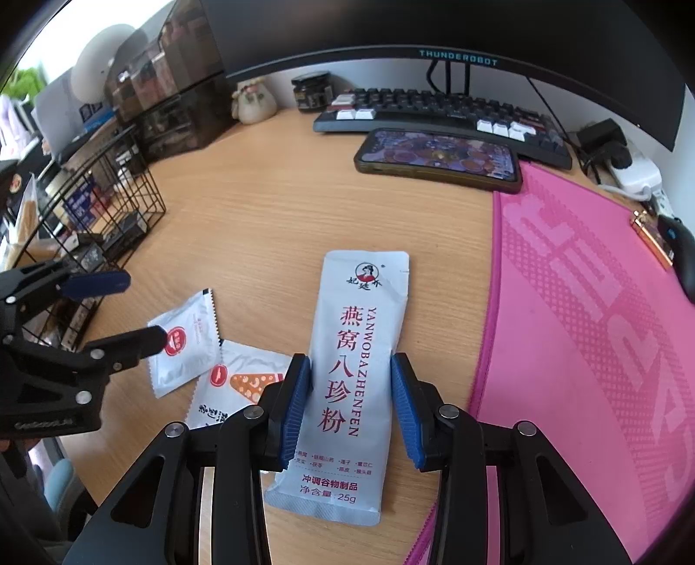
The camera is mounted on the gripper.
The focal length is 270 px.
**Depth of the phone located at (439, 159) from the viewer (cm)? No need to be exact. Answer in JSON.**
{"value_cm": 20}

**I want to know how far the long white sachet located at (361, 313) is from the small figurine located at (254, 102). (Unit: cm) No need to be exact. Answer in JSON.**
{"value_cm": 43}

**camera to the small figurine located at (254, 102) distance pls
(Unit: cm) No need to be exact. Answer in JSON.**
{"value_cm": 35}

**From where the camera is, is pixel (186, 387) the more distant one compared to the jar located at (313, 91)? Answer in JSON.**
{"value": false}

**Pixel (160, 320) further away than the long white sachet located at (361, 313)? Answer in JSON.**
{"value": true}

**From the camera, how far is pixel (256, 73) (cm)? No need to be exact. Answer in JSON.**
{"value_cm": 22}

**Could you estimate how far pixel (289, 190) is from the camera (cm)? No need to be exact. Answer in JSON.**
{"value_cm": 23}

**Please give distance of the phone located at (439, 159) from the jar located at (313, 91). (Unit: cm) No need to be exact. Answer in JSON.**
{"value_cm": 26}

